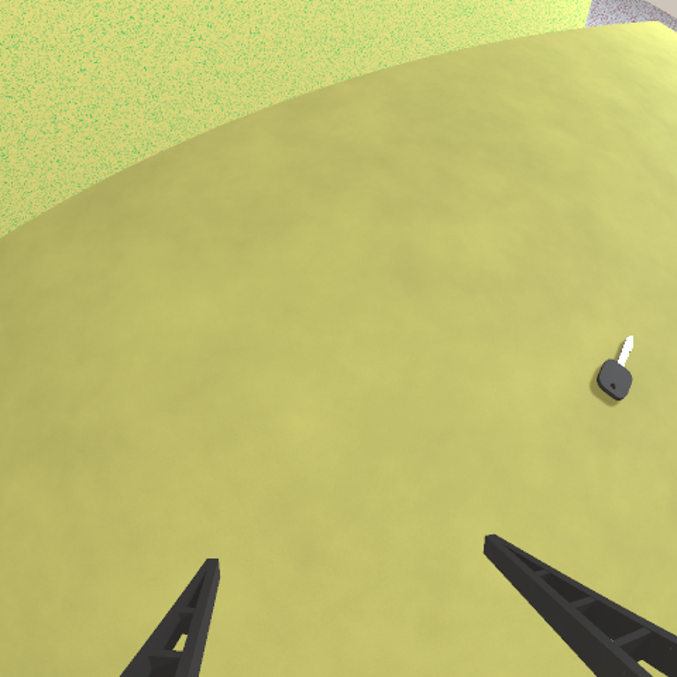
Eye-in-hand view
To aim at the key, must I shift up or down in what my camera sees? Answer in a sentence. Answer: Per the wrist feed, pointing the jaws at the key needs a move up.
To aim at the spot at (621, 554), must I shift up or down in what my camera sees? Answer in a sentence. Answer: Per the wrist feed, pointing the jaws at the spot at (621, 554) needs a move down.
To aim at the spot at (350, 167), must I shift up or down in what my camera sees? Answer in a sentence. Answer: Per the wrist feed, pointing the jaws at the spot at (350, 167) needs a move up.
